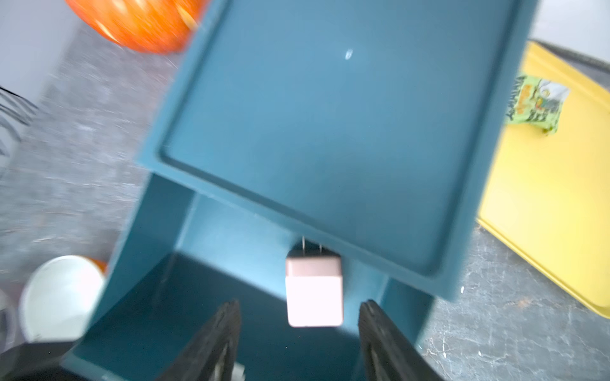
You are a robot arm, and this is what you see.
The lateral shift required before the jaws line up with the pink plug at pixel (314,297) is 0.4 inches right.
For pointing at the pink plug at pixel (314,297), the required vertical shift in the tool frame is down.
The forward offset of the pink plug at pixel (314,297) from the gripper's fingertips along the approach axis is 1.5 inches.
